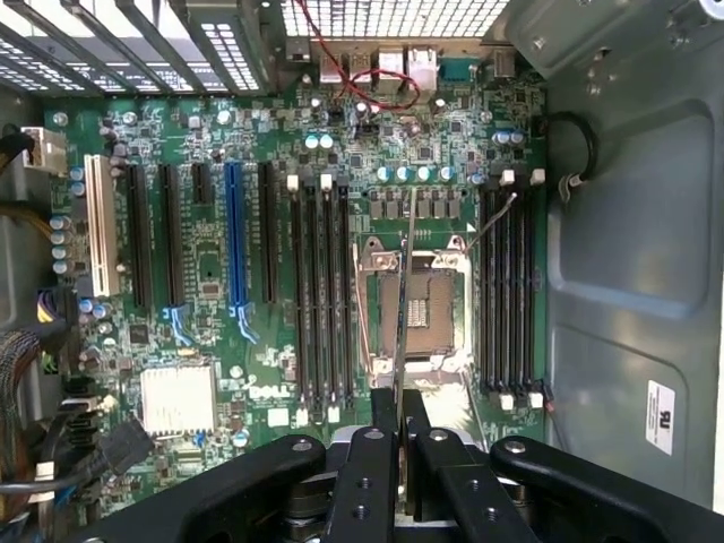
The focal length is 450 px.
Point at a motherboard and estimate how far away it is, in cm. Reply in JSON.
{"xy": [230, 231], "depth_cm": 28.0}
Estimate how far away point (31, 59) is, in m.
0.22
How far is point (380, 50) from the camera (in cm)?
25.9
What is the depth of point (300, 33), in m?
0.24
